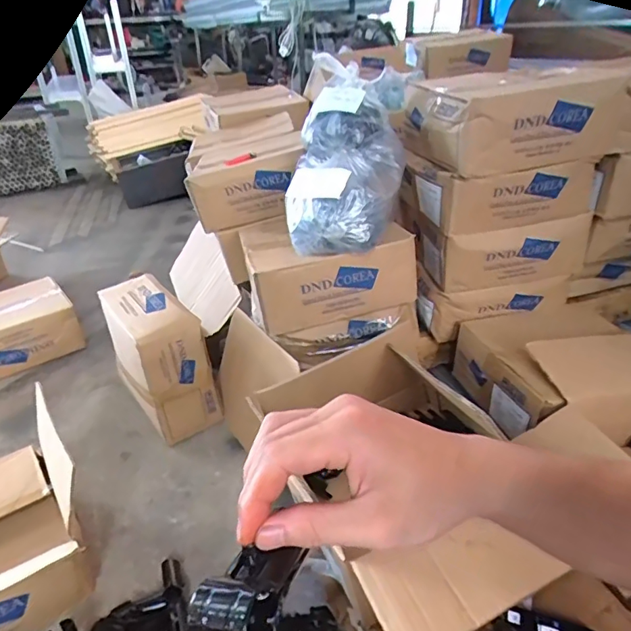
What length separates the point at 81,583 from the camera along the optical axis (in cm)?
79.4

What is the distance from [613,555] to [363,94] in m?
0.985

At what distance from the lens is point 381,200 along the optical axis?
941mm

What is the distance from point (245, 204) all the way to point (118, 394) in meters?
0.604

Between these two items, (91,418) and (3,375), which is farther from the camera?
(3,375)

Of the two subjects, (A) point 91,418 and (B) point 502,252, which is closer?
(B) point 502,252

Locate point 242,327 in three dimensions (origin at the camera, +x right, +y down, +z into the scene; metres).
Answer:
(-0.170, 0.027, 1.140)

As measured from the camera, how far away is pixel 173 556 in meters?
0.858

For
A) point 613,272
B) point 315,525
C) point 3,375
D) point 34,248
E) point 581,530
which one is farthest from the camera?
point 34,248

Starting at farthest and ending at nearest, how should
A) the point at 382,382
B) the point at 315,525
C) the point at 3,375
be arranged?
the point at 3,375, the point at 382,382, the point at 315,525

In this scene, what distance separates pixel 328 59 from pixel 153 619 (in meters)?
1.128

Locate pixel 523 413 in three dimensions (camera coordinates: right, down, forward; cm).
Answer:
(37.2, 17.6, 88.2)

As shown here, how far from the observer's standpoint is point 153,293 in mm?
1157

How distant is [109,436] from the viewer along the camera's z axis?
3.811ft

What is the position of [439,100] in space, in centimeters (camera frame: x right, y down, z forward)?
(25.6, -44.4, 101.6)

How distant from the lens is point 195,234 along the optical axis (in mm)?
1434

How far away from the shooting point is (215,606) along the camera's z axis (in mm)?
237

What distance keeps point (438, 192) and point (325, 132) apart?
0.854 ft

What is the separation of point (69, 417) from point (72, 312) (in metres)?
0.388

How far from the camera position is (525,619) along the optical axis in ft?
2.378

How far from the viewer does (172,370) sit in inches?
40.97

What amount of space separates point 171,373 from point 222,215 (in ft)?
1.371

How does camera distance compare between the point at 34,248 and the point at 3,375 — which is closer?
the point at 3,375
